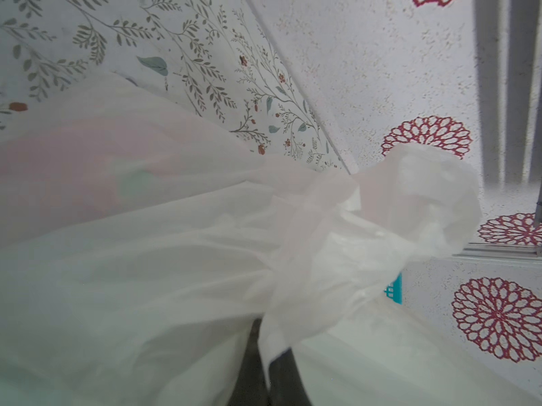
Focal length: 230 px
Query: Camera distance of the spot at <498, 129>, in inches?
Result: About 16.9 in.
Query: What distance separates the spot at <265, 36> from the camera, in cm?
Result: About 38.1 cm.
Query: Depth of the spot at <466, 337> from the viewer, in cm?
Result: About 67.0 cm.
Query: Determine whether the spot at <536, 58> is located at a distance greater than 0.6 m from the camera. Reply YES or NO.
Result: NO.
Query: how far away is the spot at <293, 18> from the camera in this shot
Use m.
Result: About 0.390 m.
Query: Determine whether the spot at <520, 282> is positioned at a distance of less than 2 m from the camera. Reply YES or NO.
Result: YES.
